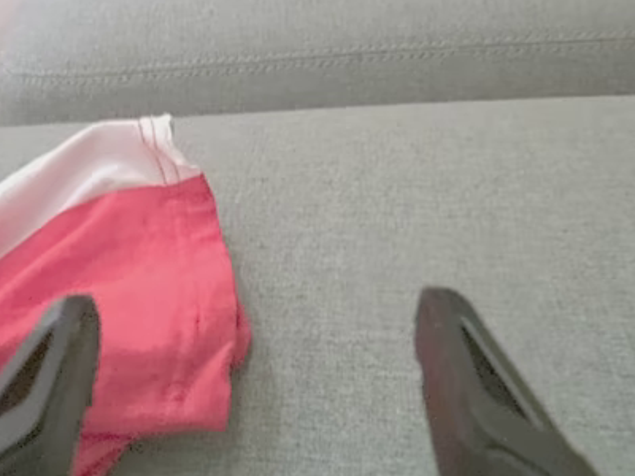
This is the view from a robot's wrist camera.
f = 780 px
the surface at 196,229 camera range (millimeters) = 281
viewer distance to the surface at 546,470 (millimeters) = 81
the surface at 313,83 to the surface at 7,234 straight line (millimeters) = 304
